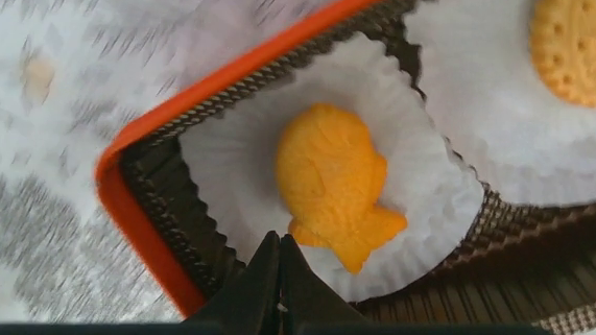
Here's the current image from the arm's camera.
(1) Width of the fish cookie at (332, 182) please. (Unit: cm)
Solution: around 3.3 cm
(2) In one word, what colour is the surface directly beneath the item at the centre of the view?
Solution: White
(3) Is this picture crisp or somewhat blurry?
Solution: Somewhat blurry
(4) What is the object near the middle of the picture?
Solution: It is an orange, fish-shaped item that looks like a cookie.
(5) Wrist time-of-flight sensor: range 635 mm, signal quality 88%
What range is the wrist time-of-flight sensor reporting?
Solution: The wrist time-of-flight sensor is reporting a range of 635 mm.
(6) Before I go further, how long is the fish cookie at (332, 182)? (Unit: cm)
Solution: around 5.6 cm
